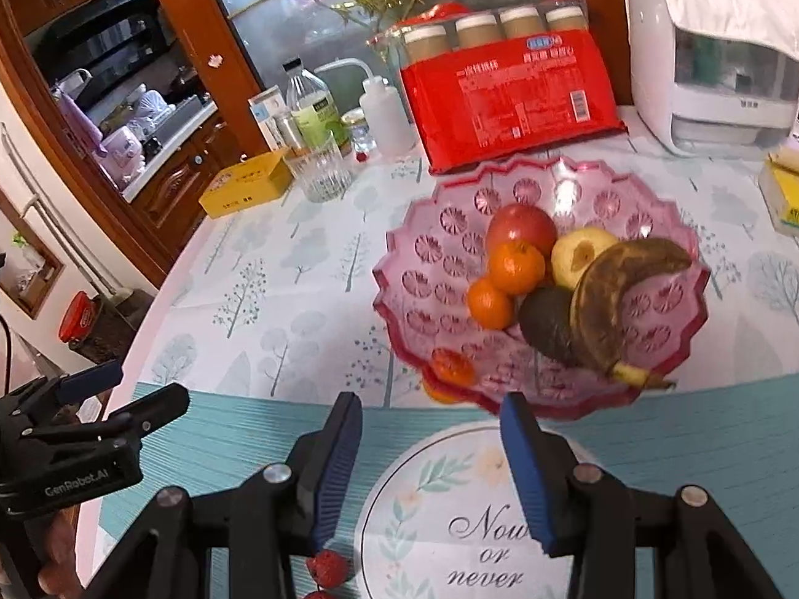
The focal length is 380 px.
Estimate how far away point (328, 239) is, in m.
0.476
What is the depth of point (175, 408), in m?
0.166
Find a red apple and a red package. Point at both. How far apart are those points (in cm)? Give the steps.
Red apple: at (515, 222), depth ≈ 31.5 cm
Red package: at (515, 94), depth ≈ 41.6 cm
Gap across the image ≈ 19.8 cm
Depth gap = 41.6 - 31.5 = 10.1 cm
Total distance = sqrt(gap across the image^2 + depth gap^2) = sqrt(19.8^2 + 10.1^2) = 22.2 cm
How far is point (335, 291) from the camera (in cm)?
41.6
